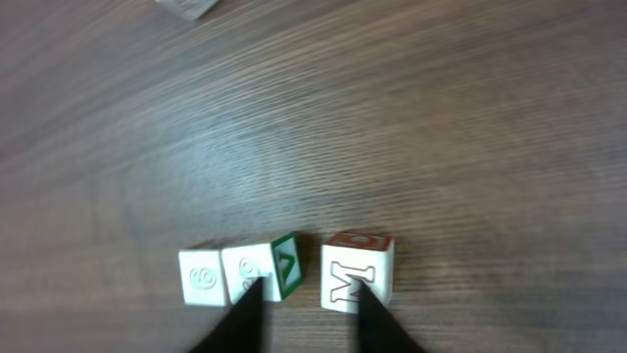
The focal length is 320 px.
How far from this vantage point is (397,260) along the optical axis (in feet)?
0.537

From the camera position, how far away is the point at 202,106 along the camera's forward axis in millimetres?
204

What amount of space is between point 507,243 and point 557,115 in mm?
60

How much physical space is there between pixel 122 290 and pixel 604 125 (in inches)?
12.03

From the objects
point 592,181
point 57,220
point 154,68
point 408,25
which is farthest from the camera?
point 57,220

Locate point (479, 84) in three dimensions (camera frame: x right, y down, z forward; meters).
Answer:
(0.078, -0.042, 0.146)

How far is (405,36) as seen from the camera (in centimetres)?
15.7

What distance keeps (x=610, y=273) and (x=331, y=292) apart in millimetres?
118

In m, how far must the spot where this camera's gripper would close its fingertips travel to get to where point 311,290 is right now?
0.093

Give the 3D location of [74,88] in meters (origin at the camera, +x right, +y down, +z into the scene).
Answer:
(-0.185, -0.069, 0.248)

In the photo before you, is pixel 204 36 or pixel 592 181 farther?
pixel 204 36

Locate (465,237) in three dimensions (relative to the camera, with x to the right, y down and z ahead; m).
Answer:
(0.075, 0.030, 0.151)

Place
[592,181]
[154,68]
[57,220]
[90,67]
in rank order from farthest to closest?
[57,220] > [90,67] > [154,68] > [592,181]

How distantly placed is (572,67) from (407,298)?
129 millimetres

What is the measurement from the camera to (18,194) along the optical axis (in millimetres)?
282

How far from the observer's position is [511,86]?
0.465 feet

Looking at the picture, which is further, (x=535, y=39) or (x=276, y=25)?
(x=276, y=25)

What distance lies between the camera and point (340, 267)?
5.65 inches

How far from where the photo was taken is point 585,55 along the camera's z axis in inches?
5.18

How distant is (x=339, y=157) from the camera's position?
172mm

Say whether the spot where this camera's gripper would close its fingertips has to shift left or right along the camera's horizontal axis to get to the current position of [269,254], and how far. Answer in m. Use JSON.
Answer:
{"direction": "left", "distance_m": 0.020}

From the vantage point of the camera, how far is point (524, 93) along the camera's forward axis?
0.459 feet

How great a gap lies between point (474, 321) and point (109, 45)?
29.3cm

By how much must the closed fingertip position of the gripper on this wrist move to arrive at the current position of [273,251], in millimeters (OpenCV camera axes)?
(-18, 3, 64)

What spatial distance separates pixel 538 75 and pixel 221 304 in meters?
0.188

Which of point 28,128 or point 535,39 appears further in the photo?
point 28,128

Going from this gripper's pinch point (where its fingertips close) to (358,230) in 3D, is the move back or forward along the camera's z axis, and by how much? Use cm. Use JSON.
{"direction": "forward", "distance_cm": 7.6}
